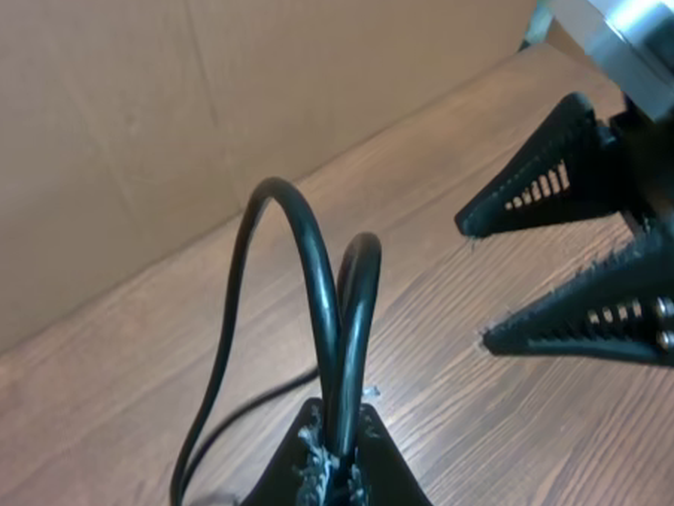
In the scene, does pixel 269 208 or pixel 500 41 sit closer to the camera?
pixel 269 208

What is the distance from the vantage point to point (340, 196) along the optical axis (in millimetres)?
778

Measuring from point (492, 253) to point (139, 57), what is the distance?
1.715 ft

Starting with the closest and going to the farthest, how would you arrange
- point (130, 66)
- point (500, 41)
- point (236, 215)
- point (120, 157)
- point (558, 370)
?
point (130, 66), point (120, 157), point (558, 370), point (236, 215), point (500, 41)

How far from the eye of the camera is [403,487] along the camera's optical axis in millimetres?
62

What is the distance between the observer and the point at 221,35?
0.541m

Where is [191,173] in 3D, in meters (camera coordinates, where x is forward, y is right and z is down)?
(0.646, -0.192, -0.105)

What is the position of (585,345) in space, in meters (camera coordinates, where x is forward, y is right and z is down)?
(0.181, 0.094, 0.035)

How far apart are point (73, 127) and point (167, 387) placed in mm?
321

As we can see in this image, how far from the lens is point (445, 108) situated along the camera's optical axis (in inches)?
35.16

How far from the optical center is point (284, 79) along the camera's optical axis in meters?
0.641

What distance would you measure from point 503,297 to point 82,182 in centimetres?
55.2

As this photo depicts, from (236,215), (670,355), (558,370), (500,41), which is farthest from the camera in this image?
(500,41)

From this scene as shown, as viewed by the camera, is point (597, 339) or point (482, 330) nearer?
point (597, 339)

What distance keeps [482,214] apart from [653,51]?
0.107 meters

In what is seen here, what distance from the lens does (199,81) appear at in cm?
56.2

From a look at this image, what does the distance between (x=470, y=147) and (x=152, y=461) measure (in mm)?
674

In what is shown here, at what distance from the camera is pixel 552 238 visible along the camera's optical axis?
72.6cm

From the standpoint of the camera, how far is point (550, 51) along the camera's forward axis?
0.991 m

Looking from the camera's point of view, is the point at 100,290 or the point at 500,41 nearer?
the point at 100,290

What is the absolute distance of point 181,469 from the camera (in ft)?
1.800

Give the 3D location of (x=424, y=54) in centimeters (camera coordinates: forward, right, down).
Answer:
(79.6, 14.5, -32.8)

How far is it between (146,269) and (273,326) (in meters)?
0.211
